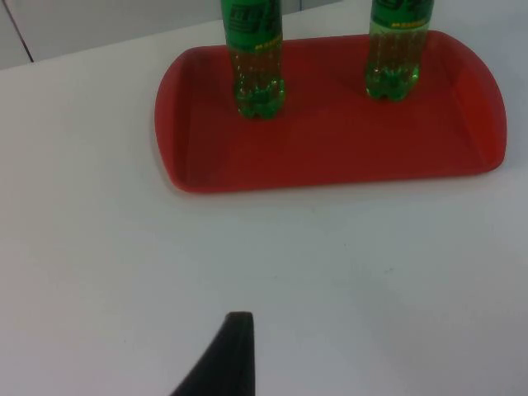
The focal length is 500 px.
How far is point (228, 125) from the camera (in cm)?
58.5
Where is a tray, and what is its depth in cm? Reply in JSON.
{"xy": [330, 153], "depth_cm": 54.8}
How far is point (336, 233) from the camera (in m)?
0.48
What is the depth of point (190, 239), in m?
0.49
